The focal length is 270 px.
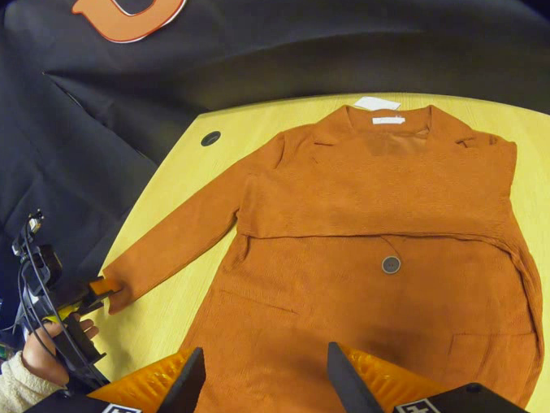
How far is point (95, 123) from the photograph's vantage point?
0.643 m

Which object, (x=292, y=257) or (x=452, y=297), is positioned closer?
(x=452, y=297)

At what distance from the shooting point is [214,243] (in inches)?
15.92

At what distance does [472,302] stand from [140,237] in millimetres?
577

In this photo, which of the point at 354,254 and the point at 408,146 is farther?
the point at 408,146

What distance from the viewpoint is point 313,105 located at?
1.829 feet

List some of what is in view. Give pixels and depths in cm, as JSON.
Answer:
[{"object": "rust-orange garment", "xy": [378, 263], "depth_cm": 27.8}, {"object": "black cloth wall", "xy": [70, 141], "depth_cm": 61.8}]

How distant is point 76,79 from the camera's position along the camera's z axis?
20.22 inches

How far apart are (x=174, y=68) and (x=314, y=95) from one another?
34.5cm

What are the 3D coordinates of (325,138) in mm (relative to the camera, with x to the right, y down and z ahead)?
(90, -140, 450)

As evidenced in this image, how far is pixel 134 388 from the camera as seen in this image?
7.4 cm

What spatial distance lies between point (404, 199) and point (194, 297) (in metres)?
0.338

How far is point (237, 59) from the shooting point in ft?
1.569

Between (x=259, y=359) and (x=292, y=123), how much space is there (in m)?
0.499

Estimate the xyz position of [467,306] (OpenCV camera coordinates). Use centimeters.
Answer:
(21.2, 11.3, 20.5)

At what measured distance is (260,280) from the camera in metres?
0.328

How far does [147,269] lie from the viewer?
0.431 meters

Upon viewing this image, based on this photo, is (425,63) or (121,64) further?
(121,64)
